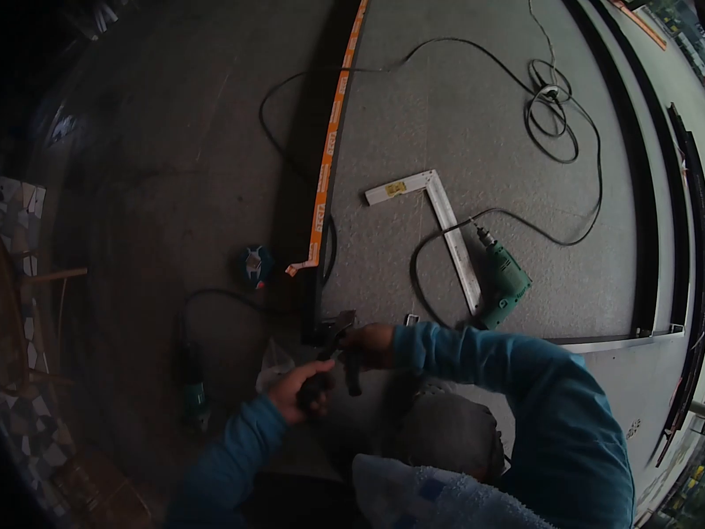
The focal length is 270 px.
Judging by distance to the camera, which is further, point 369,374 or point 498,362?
point 369,374

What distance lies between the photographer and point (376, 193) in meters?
0.58

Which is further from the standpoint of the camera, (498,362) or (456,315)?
(456,315)

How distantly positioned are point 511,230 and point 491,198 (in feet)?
0.32

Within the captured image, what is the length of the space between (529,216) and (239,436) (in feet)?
2.50

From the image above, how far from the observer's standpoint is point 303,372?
35.7 centimetres

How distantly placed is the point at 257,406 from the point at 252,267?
1.052 feet

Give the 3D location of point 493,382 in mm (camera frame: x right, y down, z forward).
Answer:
(184, 157, 298)

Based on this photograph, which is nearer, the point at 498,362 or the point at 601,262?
the point at 498,362

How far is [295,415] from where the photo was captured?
1.074 ft

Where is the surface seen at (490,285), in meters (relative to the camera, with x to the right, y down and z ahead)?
(0.313, 0.047, 0.557)

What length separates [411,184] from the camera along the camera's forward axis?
0.58 metres

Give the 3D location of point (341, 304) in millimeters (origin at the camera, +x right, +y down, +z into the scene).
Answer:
(-24, 88, 592)

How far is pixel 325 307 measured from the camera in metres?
0.59

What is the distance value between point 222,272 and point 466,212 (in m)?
0.60

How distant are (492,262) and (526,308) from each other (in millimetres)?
171

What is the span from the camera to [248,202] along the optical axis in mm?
609

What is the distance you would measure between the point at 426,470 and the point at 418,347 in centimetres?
18.8

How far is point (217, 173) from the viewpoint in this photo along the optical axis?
0.61 m

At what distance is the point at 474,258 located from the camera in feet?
1.89

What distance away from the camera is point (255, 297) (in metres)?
0.58
